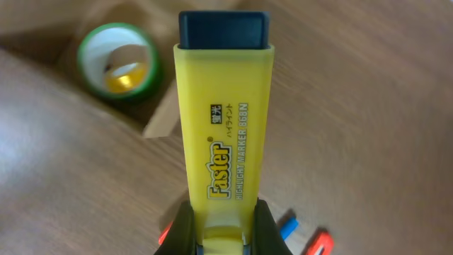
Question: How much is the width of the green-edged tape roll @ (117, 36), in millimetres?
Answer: 95 mm

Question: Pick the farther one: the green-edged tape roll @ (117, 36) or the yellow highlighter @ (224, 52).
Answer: The green-edged tape roll

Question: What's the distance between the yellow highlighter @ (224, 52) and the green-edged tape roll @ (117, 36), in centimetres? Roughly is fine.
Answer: 29 cm

